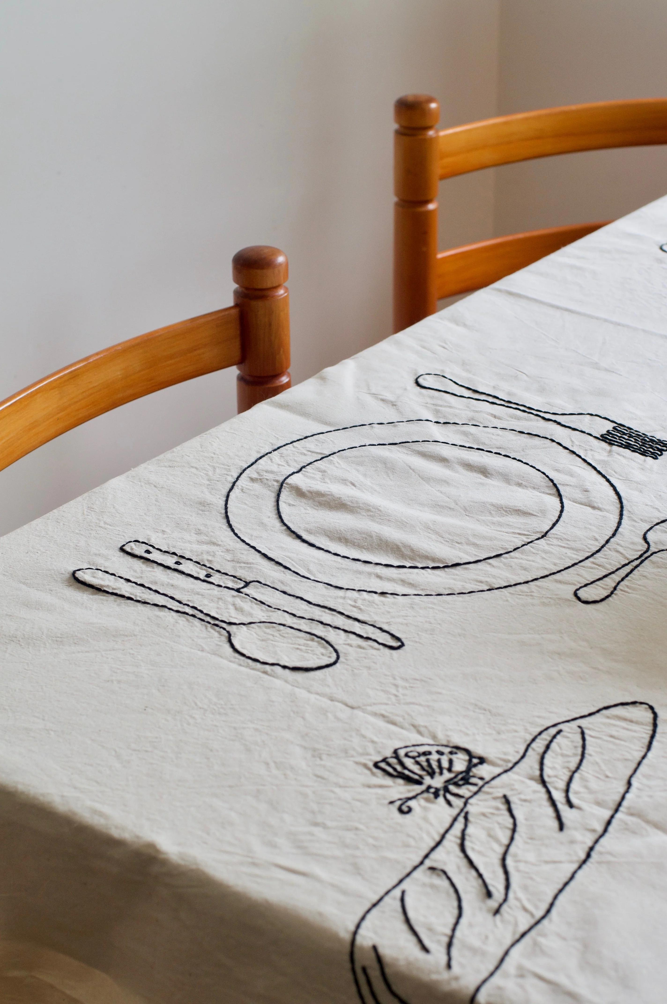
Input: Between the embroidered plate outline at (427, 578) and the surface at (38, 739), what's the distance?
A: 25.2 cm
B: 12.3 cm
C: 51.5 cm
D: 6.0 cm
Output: A
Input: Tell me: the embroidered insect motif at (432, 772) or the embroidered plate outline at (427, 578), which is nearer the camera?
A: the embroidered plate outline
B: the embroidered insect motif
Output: B
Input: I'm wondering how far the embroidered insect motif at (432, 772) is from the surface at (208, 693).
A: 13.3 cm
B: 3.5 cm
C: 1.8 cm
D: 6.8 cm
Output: A
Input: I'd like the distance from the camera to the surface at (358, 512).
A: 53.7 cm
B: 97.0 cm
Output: B
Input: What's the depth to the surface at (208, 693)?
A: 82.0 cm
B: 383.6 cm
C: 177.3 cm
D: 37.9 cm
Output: A
